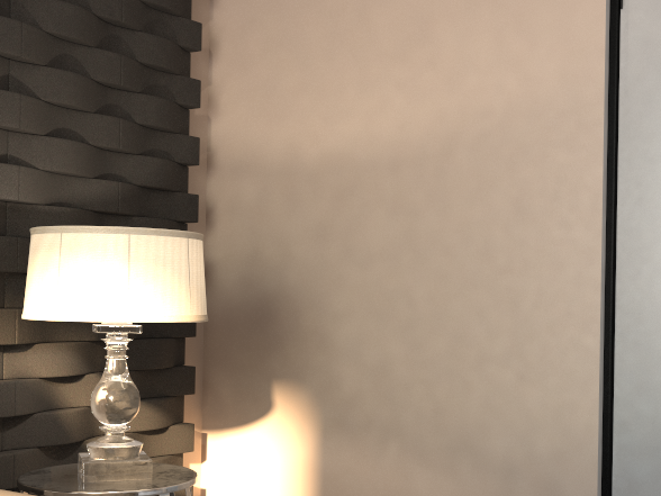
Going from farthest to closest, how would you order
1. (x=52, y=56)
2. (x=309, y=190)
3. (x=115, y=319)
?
(x=309, y=190)
(x=52, y=56)
(x=115, y=319)

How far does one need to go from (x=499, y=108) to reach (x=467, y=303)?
0.62m

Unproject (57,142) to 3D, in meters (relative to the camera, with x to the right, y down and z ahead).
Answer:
(-0.79, -0.30, 2.93)

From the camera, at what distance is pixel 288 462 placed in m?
3.43

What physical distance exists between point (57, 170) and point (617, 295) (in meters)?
1.69

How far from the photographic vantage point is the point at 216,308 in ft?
11.9

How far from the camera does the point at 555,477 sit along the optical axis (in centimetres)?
293

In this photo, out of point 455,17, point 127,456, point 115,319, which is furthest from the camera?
point 455,17

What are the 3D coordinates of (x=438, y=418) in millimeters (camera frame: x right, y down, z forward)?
(348, 549, 3140)

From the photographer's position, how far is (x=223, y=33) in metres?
3.67

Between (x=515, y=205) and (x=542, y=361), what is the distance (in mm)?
489

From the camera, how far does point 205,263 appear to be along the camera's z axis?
3662 millimetres

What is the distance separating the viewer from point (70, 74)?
2.97 meters

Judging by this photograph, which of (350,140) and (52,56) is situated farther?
(350,140)

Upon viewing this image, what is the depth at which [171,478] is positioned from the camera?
2.53 meters

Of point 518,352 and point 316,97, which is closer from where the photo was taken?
point 518,352

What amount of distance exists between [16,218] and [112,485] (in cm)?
85

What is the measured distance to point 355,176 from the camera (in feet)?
11.0

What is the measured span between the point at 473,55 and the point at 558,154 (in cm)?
43

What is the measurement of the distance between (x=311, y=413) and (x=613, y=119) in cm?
139

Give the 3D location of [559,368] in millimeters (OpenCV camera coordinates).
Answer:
(691, 363, 2943)

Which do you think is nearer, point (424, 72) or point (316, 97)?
point (424, 72)

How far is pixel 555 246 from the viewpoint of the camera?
297 centimetres
